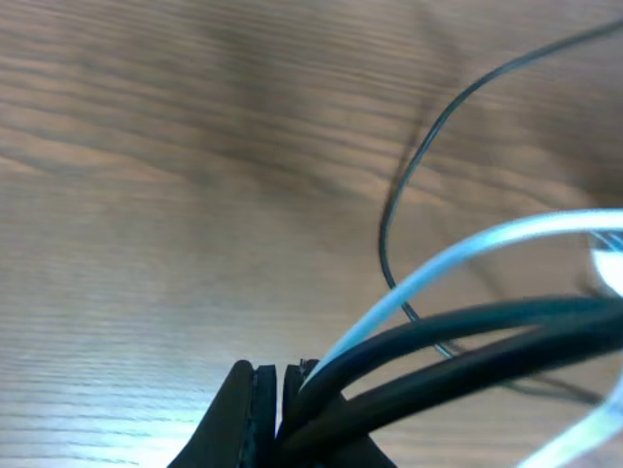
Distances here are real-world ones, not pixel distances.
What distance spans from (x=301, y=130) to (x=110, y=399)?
0.20 metres

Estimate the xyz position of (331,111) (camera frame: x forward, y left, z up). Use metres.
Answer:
(0.291, -0.013, 0.084)

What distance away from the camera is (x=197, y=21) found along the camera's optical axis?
27.0 cm

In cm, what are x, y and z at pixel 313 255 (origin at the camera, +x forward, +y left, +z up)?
(27.6, -0.1, -1.4)

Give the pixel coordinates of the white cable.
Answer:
(469, 254)

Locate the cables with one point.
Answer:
[384, 245]

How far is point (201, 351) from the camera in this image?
24.9cm

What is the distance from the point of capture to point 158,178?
0.25 meters

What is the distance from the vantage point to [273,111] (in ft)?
0.91

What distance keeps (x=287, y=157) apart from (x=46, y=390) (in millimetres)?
198

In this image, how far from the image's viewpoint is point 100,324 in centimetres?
23.3

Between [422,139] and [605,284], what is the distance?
7.29 inches

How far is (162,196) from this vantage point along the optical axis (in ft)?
0.82

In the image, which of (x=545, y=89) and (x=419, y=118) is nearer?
(x=419, y=118)

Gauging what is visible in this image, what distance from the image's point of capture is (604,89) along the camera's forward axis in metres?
0.37

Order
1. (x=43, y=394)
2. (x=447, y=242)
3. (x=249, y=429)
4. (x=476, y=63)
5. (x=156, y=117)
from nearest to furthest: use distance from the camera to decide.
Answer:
(x=249, y=429)
(x=43, y=394)
(x=156, y=117)
(x=447, y=242)
(x=476, y=63)

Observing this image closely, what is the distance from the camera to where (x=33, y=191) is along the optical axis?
0.752 feet

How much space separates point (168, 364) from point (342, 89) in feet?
0.70

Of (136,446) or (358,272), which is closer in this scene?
(136,446)
